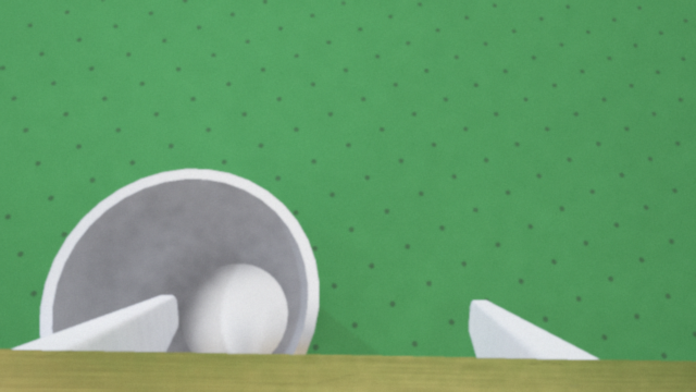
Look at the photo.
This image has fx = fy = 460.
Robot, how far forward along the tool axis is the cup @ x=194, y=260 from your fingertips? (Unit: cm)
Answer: 5.4
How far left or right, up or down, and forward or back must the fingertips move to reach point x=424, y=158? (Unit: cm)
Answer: 4.6 to the right, then 2.9 up, then 11.3 forward
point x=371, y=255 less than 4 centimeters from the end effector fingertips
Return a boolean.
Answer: False
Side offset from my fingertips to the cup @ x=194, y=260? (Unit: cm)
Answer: 5.9 to the left
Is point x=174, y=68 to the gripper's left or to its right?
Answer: left
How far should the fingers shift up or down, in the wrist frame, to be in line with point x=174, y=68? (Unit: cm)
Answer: 7.6 up
